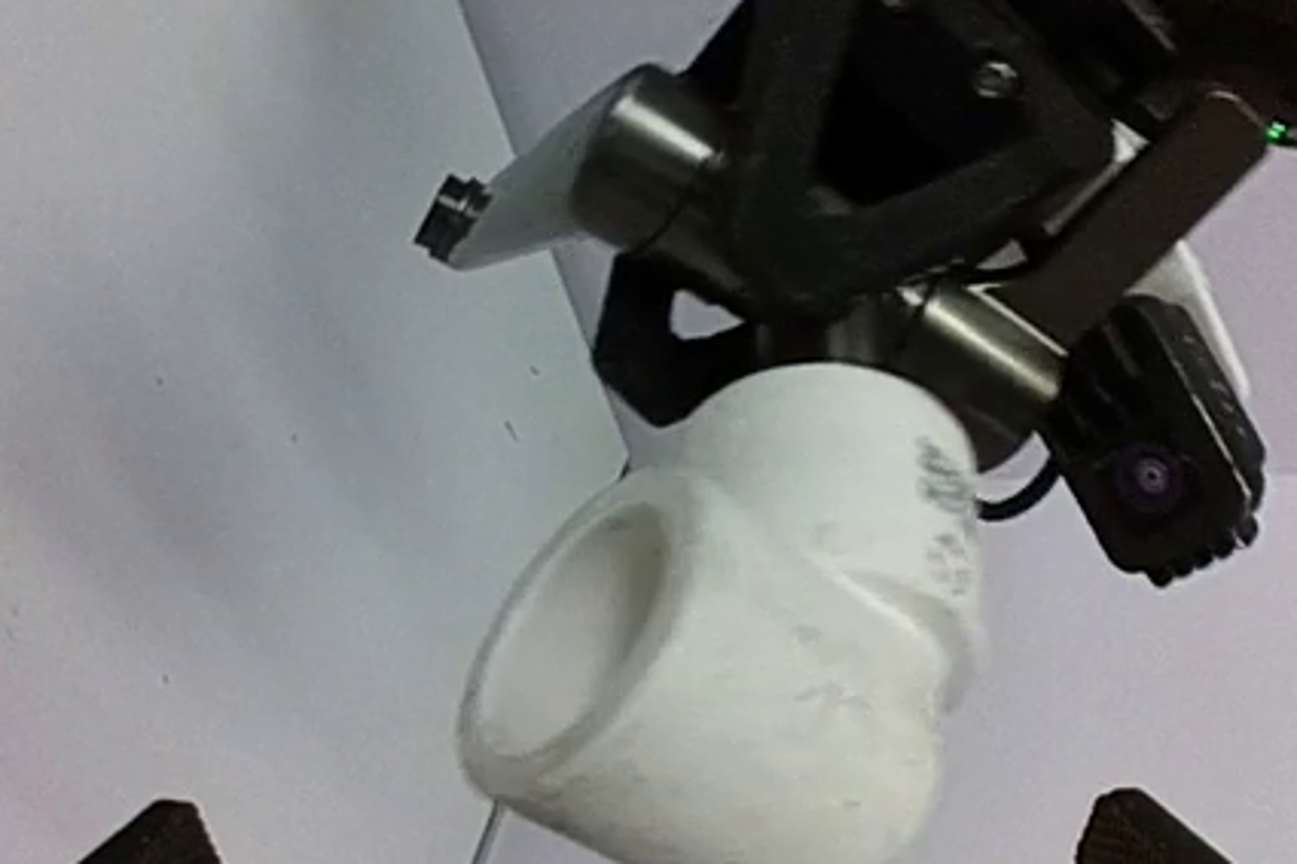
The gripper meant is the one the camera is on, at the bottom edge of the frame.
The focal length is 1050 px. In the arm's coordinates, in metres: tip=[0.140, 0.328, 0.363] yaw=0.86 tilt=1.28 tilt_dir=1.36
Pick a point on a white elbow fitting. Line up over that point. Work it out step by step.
White elbow fitting: pixel (715, 682)
Spot straight below the gripper: (673, 858)
Gap right in the image ≈ -0.010 m (measured parallel to the ground, though from here the point appears right of the landing spot)
Gap up in the image ≈ 0.023 m
Image right, in the arm's axes = (cos(yaw), sin(yaw)) = (cos(0.86), sin(0.86)) = (0.652, 0.758)
Image up, in the arm's axes = (-sin(yaw), cos(yaw)) = (-0.758, 0.652)
Move = gap right × image right + gap up × image up = -0.010 × (0.652, 0.758) + 0.023 × (-0.758, 0.652) = (-0.024, 0.007) m
Goal = tip + move = (0.140, 0.328) + (-0.024, 0.007) = (0.116, 0.335) m
Distance to move = √((-0.024)² + 0.007²) = 0.025 m
Lined up before moving (within 0.02 m)? 0.025 ≥ 0.02, so no
